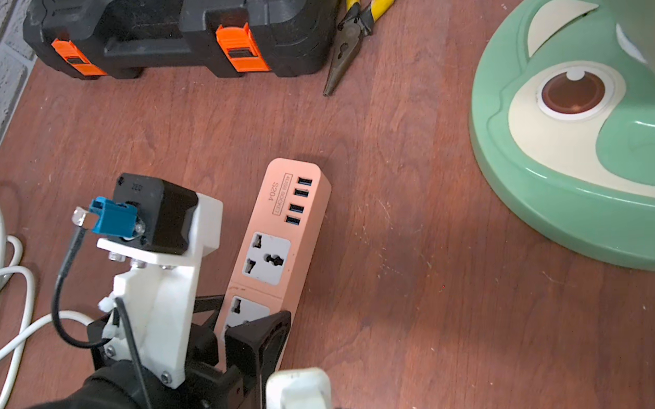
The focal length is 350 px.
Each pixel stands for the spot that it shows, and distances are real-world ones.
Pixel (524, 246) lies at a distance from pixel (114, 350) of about 27.0 cm.
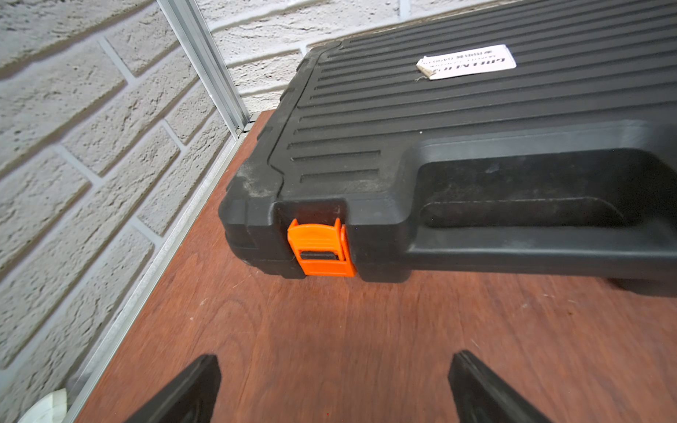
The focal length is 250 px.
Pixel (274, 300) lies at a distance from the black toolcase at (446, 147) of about 15.9 cm.
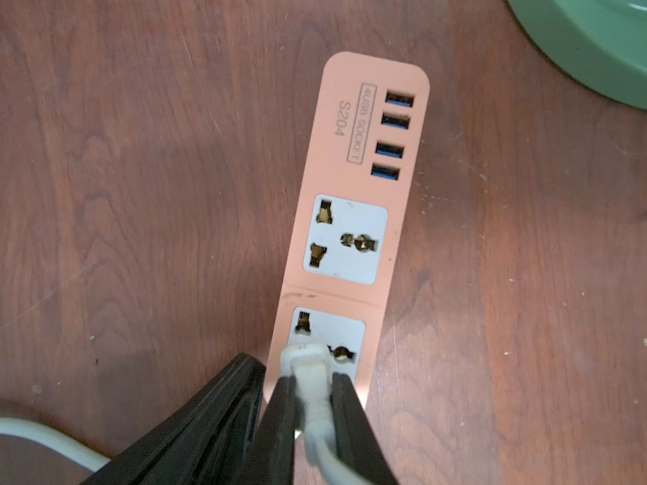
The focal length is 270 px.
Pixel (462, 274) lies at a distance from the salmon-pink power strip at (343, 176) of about 9.5 cm.
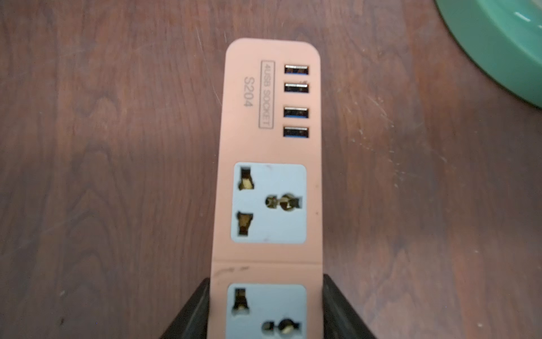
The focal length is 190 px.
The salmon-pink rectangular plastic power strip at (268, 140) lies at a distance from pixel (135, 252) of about 9.8 cm.
